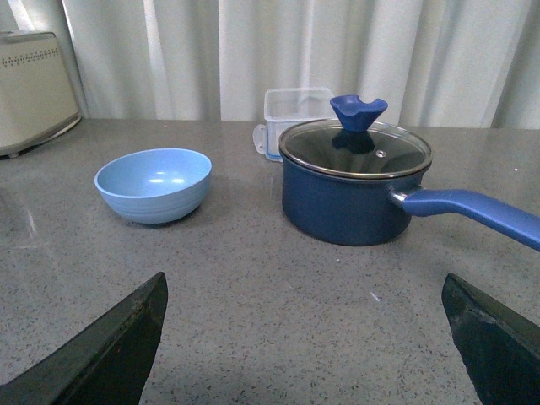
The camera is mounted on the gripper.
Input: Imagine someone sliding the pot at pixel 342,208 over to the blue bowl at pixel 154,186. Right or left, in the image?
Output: Left
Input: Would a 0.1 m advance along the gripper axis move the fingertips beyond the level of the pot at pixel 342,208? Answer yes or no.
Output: No
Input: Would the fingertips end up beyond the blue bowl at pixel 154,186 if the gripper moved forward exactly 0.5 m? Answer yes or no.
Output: Yes
